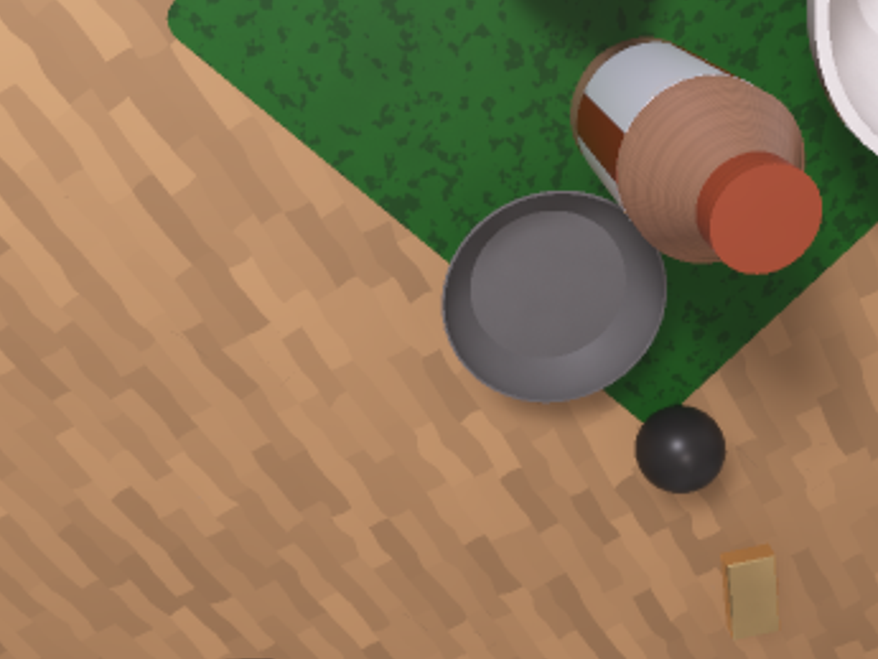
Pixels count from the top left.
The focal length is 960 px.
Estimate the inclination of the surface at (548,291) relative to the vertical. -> 90°
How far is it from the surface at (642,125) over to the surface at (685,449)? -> 166 mm
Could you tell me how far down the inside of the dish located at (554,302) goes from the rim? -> 17 mm
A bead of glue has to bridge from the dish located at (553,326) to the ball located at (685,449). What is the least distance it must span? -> 29 mm
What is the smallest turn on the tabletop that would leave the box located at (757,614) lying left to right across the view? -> 78°
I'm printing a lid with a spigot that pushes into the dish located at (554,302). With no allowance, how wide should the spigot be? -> 90 mm
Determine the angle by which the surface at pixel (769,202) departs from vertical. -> 90°
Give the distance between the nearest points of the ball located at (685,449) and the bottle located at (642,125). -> 99 mm
